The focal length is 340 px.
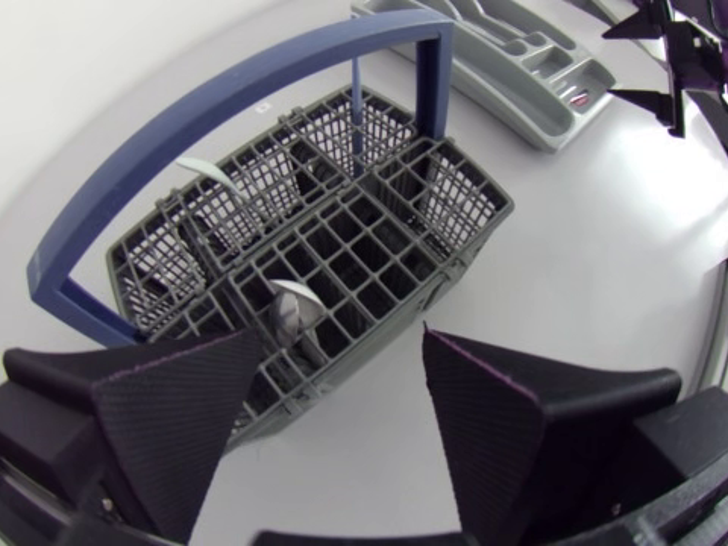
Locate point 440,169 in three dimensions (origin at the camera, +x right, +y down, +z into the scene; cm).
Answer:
(4.7, -6.2, 19.7)

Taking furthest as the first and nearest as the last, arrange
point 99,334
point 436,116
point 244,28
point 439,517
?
1. point 244,28
2. point 439,517
3. point 436,116
4. point 99,334

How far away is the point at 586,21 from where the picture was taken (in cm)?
51.7

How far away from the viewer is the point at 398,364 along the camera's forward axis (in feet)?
0.887

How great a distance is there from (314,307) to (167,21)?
1.901ft

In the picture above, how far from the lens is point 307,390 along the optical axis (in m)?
0.149

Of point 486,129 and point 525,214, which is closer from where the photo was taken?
point 525,214

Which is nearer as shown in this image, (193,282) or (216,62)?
(193,282)

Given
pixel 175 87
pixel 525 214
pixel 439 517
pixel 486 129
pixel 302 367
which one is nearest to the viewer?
pixel 302 367

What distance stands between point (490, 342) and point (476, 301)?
38 millimetres

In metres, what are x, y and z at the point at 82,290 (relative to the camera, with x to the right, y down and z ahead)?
(-0.112, 0.009, 0.103)

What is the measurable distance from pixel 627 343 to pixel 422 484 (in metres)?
0.238

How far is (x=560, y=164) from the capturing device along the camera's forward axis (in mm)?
344

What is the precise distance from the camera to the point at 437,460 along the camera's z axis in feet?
0.789

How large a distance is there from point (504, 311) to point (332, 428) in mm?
174

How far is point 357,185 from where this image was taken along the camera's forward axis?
0.188 m

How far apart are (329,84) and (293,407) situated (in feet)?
1.297

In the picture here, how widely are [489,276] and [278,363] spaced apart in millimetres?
211

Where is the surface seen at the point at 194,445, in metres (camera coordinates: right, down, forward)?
(-0.040, 0.042, 0.067)

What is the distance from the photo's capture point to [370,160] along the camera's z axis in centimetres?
20.1

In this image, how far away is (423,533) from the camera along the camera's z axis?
21.7cm

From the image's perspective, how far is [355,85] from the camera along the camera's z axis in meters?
0.195

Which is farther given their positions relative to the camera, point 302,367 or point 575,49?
point 575,49
